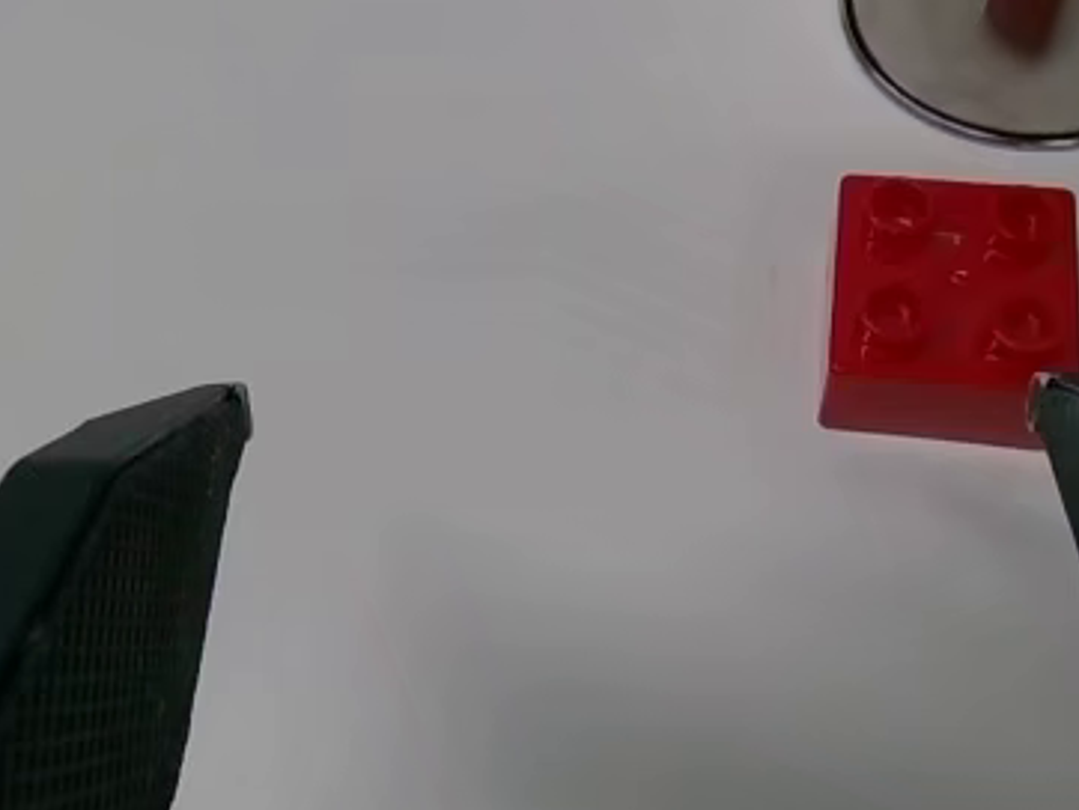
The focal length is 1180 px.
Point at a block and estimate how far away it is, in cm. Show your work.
Pixel: (955, 305)
Edges: (946, 439), (969, 181)
Span in the image = sqrt((969 - 946)^2 + (439 - 181)^2) = 259 px
Real span: about 3.6 cm
Distance from the camera = focal length * real span / span in the image = 1180 * 3.6 / 259 = 16.4 cm
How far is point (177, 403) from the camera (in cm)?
9.6
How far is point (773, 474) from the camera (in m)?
0.165
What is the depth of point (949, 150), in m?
0.195
